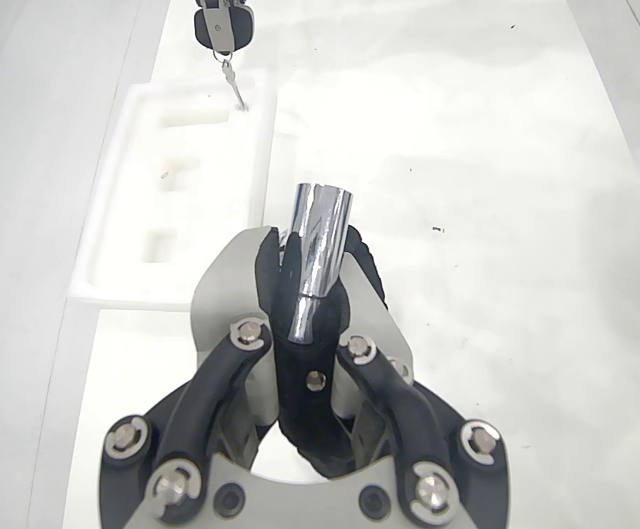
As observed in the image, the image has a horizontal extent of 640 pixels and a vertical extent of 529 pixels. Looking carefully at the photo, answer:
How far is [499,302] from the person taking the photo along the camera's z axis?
0.33 m

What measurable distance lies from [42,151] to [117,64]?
504 millimetres

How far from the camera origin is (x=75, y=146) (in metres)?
1.33

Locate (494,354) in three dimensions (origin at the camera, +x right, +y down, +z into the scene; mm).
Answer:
(159, 82, 316)

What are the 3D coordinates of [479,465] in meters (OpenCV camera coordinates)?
(0.033, 0.041, 0.070)

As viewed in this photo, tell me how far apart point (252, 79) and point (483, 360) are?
406mm

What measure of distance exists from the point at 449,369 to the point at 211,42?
1.274 feet

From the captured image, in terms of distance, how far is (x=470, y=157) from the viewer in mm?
383

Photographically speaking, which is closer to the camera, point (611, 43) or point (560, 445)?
point (560, 445)

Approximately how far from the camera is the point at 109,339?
36.6 centimetres

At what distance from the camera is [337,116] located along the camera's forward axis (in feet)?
1.41

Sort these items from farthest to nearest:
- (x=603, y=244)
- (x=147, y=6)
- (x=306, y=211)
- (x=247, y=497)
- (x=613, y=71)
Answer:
1. (x=147, y=6)
2. (x=613, y=71)
3. (x=603, y=244)
4. (x=306, y=211)
5. (x=247, y=497)

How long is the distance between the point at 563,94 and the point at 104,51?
185.8 centimetres

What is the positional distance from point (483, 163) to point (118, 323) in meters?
0.44

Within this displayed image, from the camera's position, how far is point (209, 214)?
37.1 centimetres

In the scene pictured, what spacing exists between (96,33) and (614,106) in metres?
2.17

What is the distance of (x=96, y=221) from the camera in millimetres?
378

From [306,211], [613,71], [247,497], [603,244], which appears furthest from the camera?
[613,71]

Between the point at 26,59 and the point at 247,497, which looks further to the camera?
the point at 26,59

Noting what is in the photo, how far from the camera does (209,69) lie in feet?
1.61

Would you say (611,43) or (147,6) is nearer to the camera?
(611,43)

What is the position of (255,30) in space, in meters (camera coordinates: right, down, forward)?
(-0.098, -0.358, 0.505)

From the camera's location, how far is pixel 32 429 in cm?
99.4
